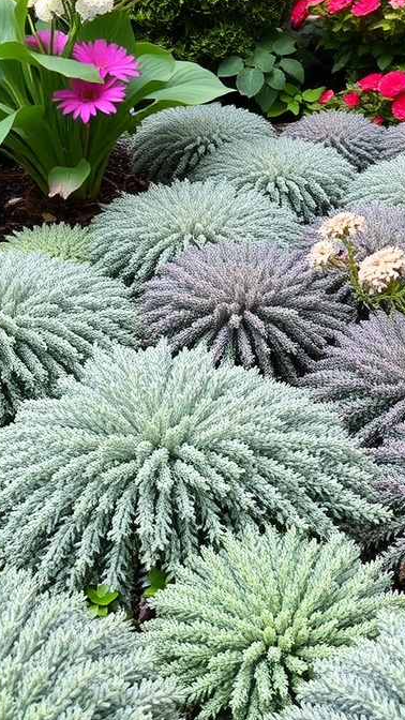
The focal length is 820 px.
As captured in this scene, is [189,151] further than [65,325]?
Yes

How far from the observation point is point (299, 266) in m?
2.23

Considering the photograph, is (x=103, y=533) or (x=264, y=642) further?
(x=103, y=533)

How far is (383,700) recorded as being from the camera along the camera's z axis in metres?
1.07

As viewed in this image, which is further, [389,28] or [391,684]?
[389,28]

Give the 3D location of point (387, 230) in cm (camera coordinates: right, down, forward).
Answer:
(53, -37, 236)

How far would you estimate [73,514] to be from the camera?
1.52 meters

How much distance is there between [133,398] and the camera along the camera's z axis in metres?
1.64

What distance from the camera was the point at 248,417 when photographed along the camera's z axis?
161 centimetres

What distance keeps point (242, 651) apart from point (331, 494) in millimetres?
400

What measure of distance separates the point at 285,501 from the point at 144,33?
2.83m

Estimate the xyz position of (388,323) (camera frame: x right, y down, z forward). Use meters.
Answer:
(0.46, -0.09, 2.02)

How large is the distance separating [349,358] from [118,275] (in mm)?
907

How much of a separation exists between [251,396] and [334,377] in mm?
301

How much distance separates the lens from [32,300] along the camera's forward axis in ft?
6.74

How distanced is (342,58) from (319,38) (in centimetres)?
33

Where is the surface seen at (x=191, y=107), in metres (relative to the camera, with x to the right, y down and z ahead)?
(-0.05, -1.11, 3.58)

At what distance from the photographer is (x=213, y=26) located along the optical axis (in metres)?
3.76

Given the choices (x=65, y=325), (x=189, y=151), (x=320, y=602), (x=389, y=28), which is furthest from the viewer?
(x=389, y=28)

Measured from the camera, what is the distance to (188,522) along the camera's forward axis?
150 cm

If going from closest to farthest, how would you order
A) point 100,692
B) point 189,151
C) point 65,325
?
point 100,692 → point 65,325 → point 189,151

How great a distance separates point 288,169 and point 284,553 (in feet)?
6.03

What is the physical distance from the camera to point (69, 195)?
2924mm
